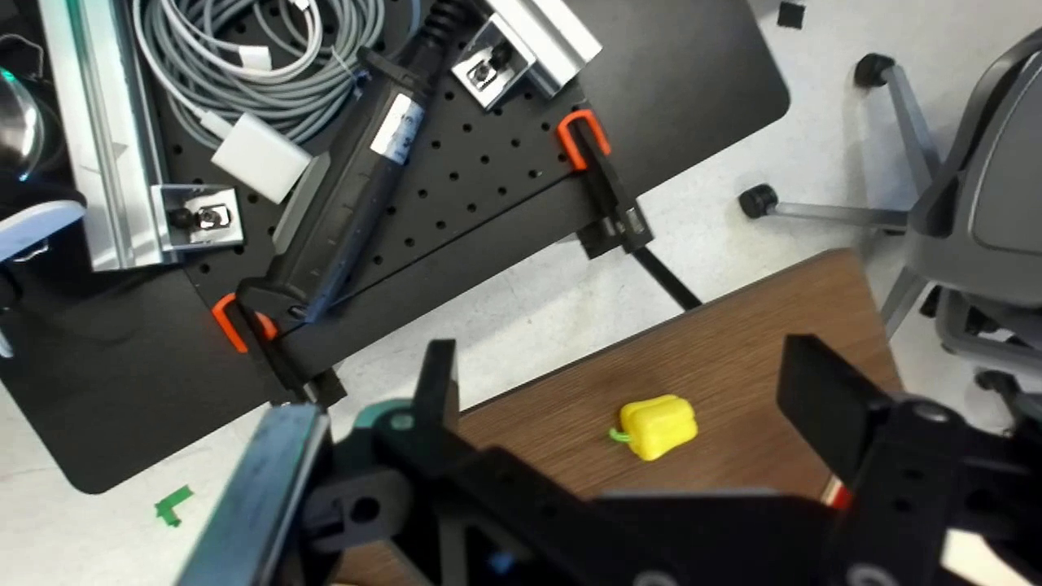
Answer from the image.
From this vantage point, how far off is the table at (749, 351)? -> approximately 22 inches
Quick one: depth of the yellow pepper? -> approximately 19 inches
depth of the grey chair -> approximately 32 inches
